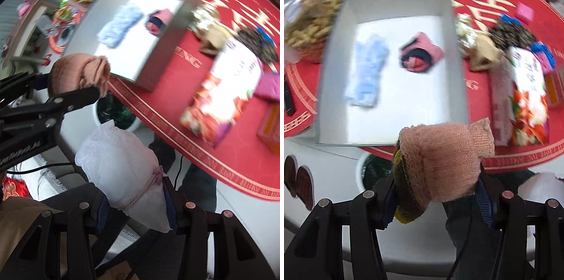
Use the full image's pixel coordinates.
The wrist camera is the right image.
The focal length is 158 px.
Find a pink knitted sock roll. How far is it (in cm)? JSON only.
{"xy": [444, 163], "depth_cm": 9.1}
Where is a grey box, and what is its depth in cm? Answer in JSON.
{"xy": [457, 71], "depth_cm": 21.0}
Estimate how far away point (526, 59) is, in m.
0.21
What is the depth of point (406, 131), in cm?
10.1
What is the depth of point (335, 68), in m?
0.21
